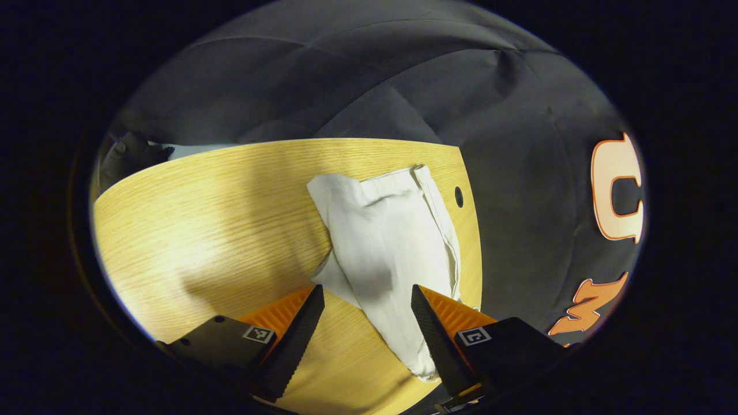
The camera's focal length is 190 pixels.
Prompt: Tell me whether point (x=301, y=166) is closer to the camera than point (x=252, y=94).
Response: yes

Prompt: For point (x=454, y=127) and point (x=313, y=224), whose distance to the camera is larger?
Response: point (x=454, y=127)

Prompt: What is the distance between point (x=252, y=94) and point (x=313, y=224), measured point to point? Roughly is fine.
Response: about 45 cm

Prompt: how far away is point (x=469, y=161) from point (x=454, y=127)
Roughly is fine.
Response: about 13 cm

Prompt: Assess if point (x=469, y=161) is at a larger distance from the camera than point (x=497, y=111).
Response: yes

